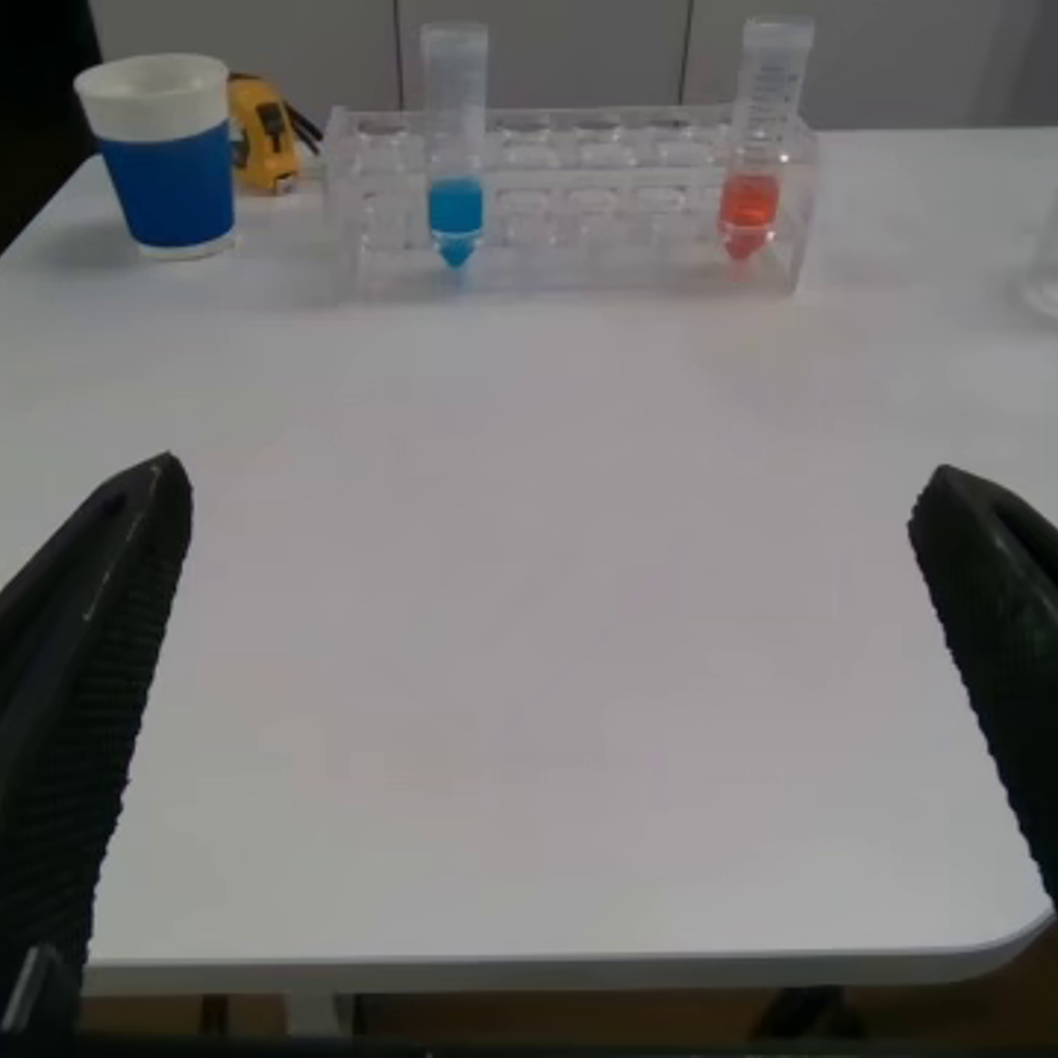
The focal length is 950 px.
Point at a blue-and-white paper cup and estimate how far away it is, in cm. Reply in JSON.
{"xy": [157, 101], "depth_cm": 46.7}
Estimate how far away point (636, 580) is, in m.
0.33
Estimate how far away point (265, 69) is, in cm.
126.0
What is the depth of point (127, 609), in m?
0.10
